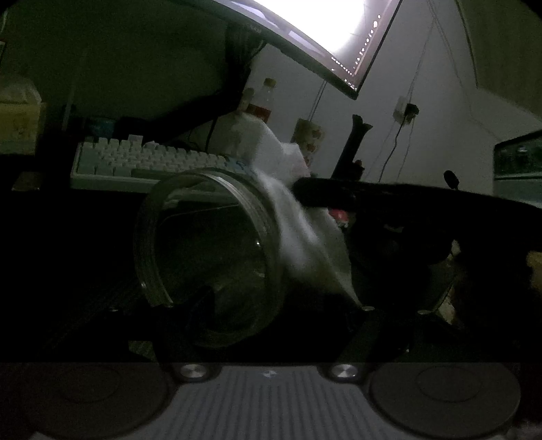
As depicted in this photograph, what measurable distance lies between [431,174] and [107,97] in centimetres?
188.1

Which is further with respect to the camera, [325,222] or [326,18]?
[326,18]

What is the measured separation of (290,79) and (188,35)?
1.090ft

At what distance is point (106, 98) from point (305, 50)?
394mm

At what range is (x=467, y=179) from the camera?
67.54 inches

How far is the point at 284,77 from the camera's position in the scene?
65.3 cm

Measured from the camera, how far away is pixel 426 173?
4.927ft

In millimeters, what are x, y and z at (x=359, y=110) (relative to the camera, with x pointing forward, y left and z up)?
(904, -346, 433)

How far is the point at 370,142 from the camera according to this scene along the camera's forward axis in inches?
41.29

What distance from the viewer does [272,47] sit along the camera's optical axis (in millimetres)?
576

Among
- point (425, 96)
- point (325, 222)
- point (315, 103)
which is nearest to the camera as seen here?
point (325, 222)

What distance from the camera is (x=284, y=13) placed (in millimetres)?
294

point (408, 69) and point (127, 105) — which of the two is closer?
point (127, 105)

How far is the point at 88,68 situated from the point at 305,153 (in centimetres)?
54.9

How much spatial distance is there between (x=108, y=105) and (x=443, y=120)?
6.048 ft

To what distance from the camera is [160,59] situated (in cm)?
42.7

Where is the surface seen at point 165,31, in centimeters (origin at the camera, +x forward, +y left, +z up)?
(39.7, 21.8, 40.1)

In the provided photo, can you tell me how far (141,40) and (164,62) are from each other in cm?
7.7

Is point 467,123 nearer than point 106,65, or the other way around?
point 106,65

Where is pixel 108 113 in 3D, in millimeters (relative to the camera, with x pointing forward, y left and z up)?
(422, 335, 226)

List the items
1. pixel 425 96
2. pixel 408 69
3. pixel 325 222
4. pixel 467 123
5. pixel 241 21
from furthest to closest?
pixel 467 123
pixel 425 96
pixel 408 69
pixel 241 21
pixel 325 222

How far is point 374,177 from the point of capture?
118.2 centimetres

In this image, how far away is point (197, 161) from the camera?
39.4cm
